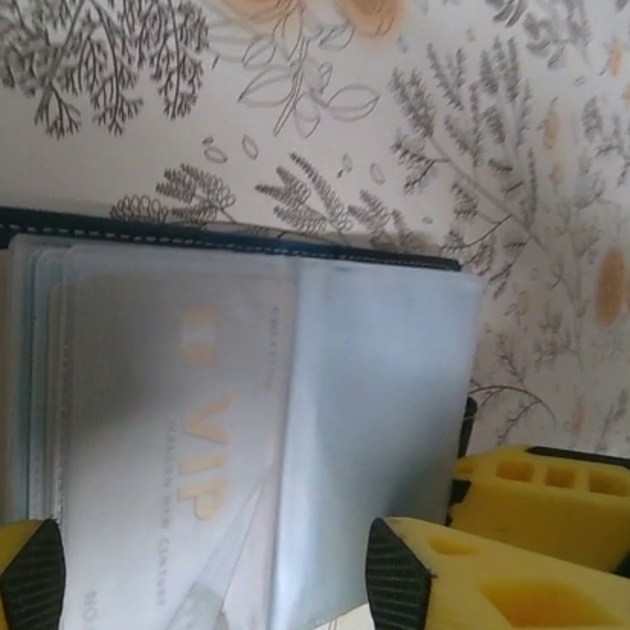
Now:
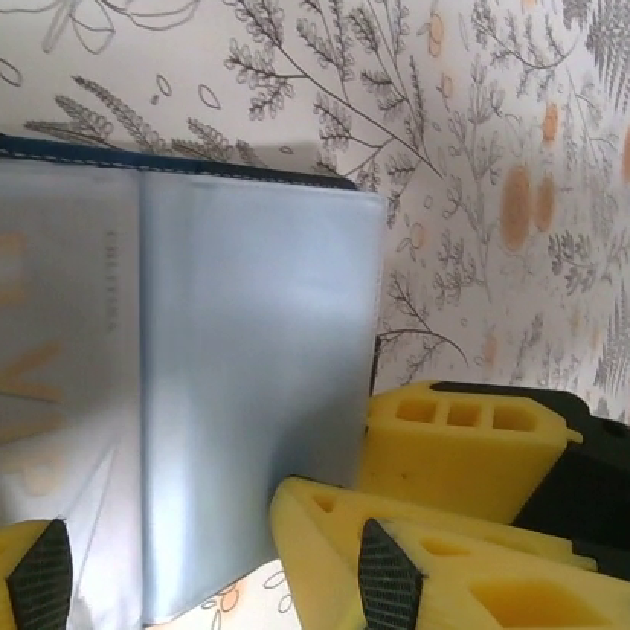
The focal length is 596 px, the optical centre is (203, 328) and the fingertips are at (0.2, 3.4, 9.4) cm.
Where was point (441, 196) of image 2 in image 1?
[545, 269]
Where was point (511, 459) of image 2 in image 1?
[606, 521]
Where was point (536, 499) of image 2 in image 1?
out of view
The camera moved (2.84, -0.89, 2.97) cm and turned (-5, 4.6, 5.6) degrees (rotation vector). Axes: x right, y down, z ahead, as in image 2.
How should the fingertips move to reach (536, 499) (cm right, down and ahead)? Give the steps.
Same point in image 1: out of view, so can't triangulate
Depth by eye ≈ 14.6 cm
Right of the camera = (x − centre x) × depth / focal length = (536 − 203) × 14.6 / 596 = 8.2 cm
Down from the camera = (y − centre y) × depth / focal length = (499 − 328) × 14.6 / 596 = 4.2 cm
Offset = (right, down, depth) − fingertips = (8.2, 4.2, 14.6) − (0.2, 3.4, 9.4) = (8.0, 0.8, 5.2) cm
Between the fingers? no
